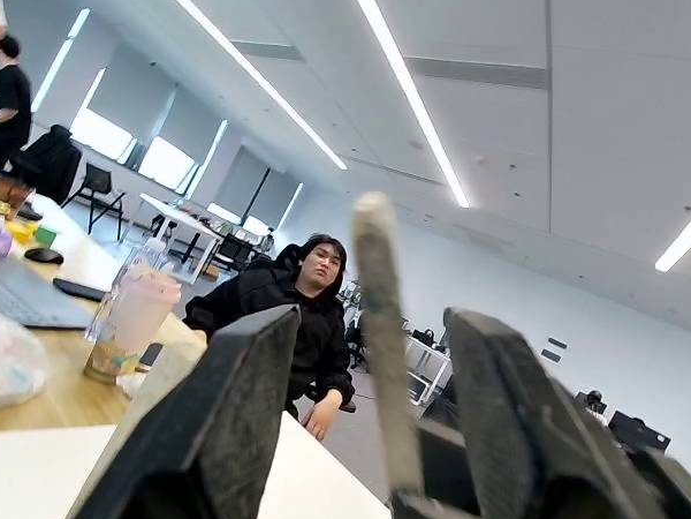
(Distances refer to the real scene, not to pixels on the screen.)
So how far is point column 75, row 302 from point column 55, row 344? Around 19.4 centimetres
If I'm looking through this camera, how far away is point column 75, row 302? Around 74.5 centimetres
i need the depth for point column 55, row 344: Around 58.0 centimetres
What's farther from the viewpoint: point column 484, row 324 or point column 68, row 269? Point column 68, row 269
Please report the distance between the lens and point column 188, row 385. Around 6.2 centimetres
